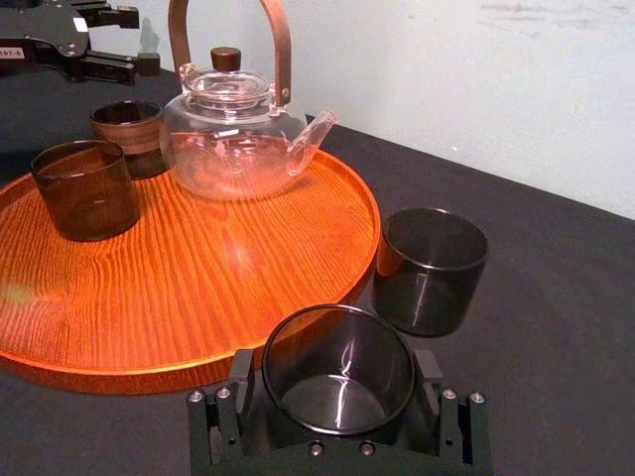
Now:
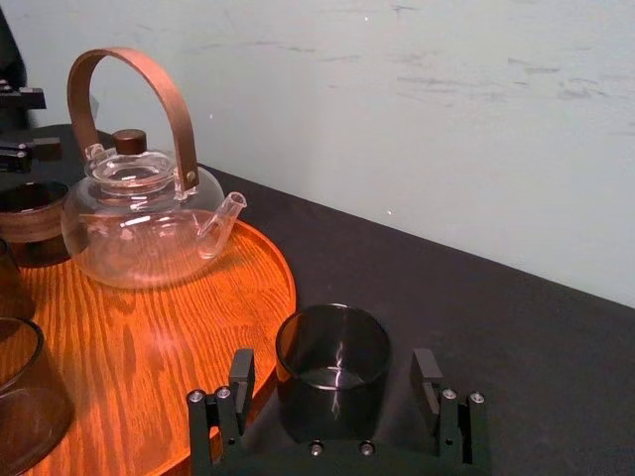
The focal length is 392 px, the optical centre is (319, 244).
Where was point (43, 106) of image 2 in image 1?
[136, 26]
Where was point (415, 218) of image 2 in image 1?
[482, 154]
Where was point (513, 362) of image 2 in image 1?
[585, 279]
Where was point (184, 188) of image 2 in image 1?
[277, 105]
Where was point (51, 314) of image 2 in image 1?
[154, 217]
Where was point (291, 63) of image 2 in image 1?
out of view
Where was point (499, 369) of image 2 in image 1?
[572, 283]
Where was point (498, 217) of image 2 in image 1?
[571, 152]
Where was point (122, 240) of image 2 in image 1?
[216, 152]
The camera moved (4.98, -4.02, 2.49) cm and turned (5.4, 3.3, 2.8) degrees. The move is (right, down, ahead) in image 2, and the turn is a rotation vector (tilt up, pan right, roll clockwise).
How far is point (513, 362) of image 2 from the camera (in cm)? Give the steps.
Same point in image 1: (585, 279)
Lens distortion: small
With the camera's turn undone = (585, 279) rotated by (-5.4, -3.3, -2.8) degrees = (558, 302)
Parallax in y = 302 − 362 = -60 px
Pixels from centre = 302 − 244 = 58 px
Depth = (focal length × move down − pixels from centre × move ahead) / parallax = (392 × (-4.02) − 58 × 2.49) / (-60) = (-1575.84 − 144.42) / (-60) = -1720.26 / (-60) = 28.7 cm
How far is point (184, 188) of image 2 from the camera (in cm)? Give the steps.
Same point in image 1: (277, 105)
Lens distortion: small
With the camera's turn undone = (277, 105) rotated by (-5.4, -3.3, -2.8) degrees = (250, 147)
Parallax in x = 250 − 184 = 66 px
Pixels from centre = 250 − 319 = -69 px
Depth = (focal length × move right − pixels from centre × move ahead) / parallax = (392 × 4.98 − (-69) × 2.49) / 66 = (1952.16 − (-171.81)) / 66 = 2123.97 / 66 = 32.2 cm
